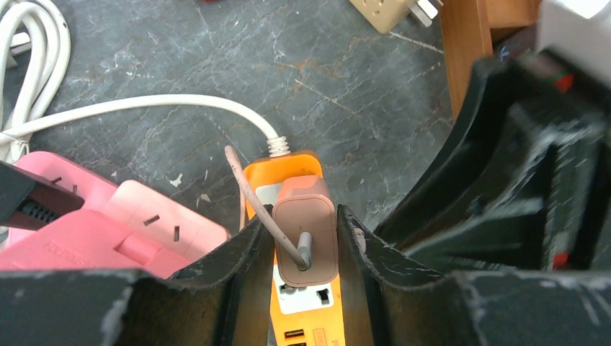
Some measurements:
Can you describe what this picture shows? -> A black gripper holds a peach-coloured plug-like object over an orange and white power strip, with a pink plastic item to the left and a black mechanical part to the right.
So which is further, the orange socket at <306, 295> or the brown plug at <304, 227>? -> the orange socket
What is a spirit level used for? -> It is used to check whether a surface is level or upright.
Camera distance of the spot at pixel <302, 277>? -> 13.5 centimetres
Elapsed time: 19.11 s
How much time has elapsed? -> 19.11 seconds
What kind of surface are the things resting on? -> A dark grey, stone-like surface
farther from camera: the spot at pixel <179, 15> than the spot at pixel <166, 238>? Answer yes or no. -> yes
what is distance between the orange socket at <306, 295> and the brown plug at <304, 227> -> 8.2 centimetres
